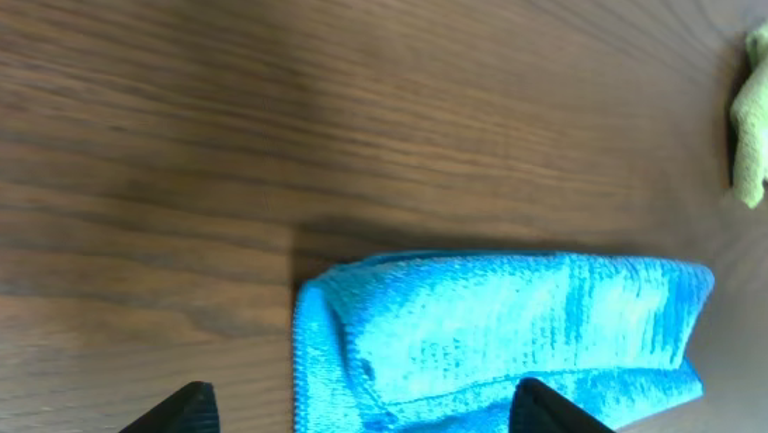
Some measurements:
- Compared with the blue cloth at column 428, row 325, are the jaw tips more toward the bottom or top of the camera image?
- bottom
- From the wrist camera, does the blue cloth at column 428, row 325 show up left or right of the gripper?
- right
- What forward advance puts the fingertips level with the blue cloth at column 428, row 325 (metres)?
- 0.091m
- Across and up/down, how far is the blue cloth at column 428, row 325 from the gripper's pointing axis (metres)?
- right: 0.032m, down: 0.048m
